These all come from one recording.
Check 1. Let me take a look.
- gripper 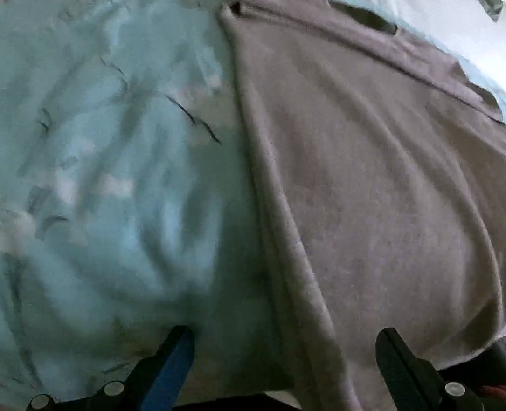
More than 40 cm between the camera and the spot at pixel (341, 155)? No.
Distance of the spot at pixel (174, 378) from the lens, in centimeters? 8.1 cm.
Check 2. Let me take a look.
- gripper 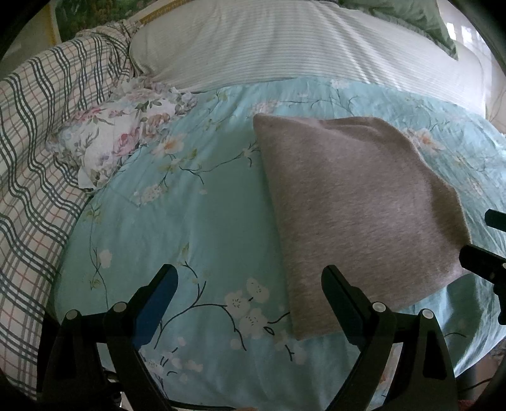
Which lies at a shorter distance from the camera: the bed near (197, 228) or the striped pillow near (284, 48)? The bed.
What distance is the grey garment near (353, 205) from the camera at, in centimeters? 17.8 cm.
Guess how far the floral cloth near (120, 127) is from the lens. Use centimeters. 41.2 cm.
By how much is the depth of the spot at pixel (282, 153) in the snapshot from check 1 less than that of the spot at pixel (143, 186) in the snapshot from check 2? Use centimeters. 15.3 cm.
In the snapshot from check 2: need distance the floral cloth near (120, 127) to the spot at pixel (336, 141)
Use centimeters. 51.5 cm.
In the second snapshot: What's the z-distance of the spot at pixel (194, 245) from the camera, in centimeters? 23.2 cm.
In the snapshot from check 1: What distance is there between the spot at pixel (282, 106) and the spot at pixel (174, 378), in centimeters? 17.1 cm.
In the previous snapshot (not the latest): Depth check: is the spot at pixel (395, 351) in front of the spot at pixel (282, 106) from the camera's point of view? Yes.
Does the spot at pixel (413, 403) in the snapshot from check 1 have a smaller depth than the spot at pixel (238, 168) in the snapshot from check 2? Yes.
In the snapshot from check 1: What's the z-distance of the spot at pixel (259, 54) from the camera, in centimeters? 21.9 cm.
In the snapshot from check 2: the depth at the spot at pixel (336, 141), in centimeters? 23.5 cm.
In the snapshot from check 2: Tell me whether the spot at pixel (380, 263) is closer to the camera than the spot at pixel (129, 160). Yes.
